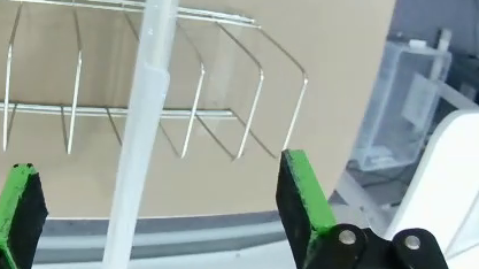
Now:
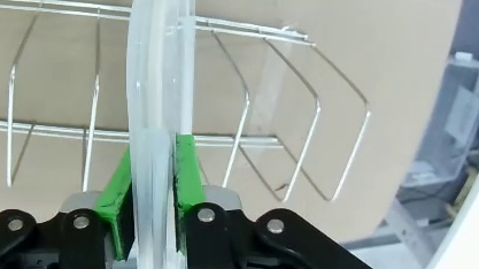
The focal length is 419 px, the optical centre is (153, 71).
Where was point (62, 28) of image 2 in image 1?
[42, 16]
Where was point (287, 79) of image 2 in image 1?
[238, 58]
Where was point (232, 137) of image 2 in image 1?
[190, 110]
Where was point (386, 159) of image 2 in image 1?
[333, 130]
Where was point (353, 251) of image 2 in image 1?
hidden
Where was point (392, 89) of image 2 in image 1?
[334, 66]
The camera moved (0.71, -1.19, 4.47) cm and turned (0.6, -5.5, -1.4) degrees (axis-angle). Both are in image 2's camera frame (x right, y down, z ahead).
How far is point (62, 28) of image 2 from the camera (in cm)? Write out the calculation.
In image 1: (42, 16)
Lens distortion: small
With the camera's turn undone = (42, 16) rotated by (-0.6, 5.5, 1.4) degrees = (85, 19)
Disparity in x = 85 - 62 = 23 px
Pixels from centre = 85 - 153 = -68 px
Depth = (focal length * move right - pixels from centre * move ahead) / disparity = (419 * 0.71 - (-68) * 4.47) / 23 = (297.49 - (-303.96)) / 23 = 601.45 / 23 = 26.2 cm
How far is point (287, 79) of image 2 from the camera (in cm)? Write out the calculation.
In image 1: (238, 58)
Lens distortion: too large to triangulate
Depth by eye ≈ 30.4 cm
